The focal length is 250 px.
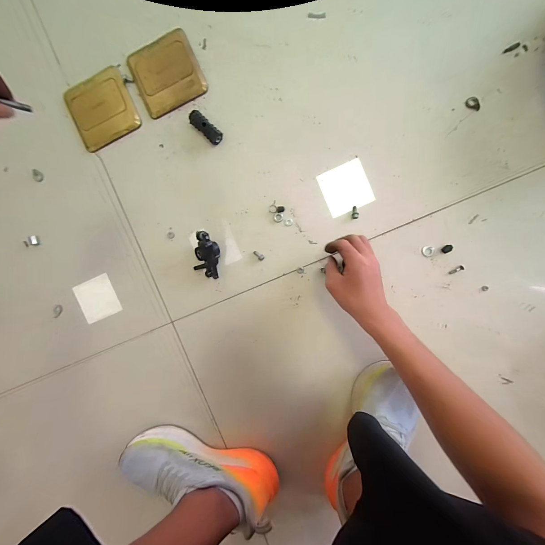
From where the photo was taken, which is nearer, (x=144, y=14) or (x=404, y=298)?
(x=404, y=298)

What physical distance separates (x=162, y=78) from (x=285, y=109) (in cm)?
22.3

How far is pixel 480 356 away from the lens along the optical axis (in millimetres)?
433

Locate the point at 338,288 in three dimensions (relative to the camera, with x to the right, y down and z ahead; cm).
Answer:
(9.4, 2.2, 35.9)

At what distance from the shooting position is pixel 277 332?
46.7cm

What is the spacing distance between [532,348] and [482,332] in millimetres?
86

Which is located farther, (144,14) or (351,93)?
(144,14)

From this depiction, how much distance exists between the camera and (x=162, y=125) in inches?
18.12

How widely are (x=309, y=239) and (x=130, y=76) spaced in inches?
17.20

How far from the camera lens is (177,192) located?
46.7 centimetres

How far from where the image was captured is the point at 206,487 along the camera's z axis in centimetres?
38.1

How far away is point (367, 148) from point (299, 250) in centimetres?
20.7

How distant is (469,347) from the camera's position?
1.415 ft

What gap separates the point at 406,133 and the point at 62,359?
0.77 m

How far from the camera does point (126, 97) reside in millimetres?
465

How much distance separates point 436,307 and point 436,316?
16 millimetres

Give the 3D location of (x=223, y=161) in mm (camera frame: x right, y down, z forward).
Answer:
(-89, -201, 455)

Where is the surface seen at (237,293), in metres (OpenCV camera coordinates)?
(-0.065, 0.039, 0.467)

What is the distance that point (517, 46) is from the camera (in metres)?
0.40

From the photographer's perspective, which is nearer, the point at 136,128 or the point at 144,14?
the point at 136,128

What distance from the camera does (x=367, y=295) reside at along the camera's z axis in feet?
1.12
